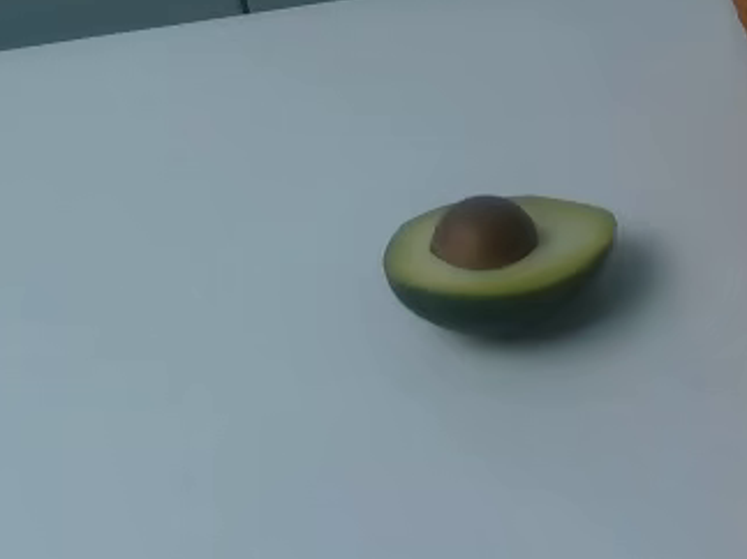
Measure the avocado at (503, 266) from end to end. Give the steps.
Physical span ≈ 7.9 cm
Edge pixels: (385, 266), (600, 266)
Span in the image = 600 - 385 = 215 px
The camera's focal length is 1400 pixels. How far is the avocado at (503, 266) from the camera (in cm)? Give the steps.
Distance from the camera = focal length · physical span / span in the image = 1400 · 7.9 / 215 = 51.4 cm
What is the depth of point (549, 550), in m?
0.478
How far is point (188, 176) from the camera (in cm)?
59.5
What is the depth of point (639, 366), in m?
0.523
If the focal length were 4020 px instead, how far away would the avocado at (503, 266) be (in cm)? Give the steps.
Distance from the camera = focal length · physical span / span in the image = 4020 · 7.9 / 215 = 147.7 cm
